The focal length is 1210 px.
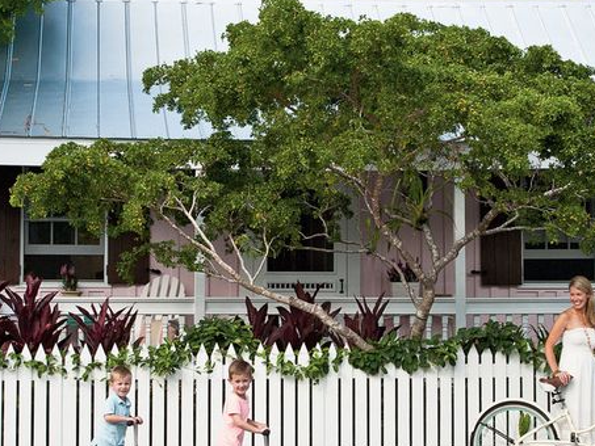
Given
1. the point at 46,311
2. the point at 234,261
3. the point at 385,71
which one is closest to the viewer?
the point at 385,71

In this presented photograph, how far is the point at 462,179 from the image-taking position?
30.6 feet

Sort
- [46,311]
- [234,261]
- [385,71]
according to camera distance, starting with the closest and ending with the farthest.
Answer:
[385,71], [46,311], [234,261]

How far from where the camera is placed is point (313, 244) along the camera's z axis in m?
15.1

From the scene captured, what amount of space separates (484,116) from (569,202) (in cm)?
119

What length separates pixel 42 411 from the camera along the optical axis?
935 cm

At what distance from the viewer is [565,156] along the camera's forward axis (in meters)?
9.08

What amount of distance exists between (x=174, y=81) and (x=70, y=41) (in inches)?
226

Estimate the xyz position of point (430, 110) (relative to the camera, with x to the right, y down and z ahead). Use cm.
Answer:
(98, -83, 893)

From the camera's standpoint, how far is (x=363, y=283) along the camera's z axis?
595 inches

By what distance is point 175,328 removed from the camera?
13407 millimetres

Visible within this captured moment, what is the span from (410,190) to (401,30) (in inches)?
140

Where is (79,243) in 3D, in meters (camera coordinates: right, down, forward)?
(-2.64, 0.25, 14.71)

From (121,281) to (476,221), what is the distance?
451 centimetres

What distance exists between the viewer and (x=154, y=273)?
14655mm

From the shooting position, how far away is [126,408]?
27.0 feet

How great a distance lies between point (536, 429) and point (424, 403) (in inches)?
39.4

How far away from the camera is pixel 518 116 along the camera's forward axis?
342 inches

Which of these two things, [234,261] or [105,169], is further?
[234,261]

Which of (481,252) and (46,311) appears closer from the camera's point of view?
(46,311)

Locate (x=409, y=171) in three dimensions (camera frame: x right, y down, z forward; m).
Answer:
(0.92, -0.43, 9.96)

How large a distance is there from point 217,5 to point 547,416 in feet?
29.1

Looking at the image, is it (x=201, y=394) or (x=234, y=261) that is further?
(x=234, y=261)
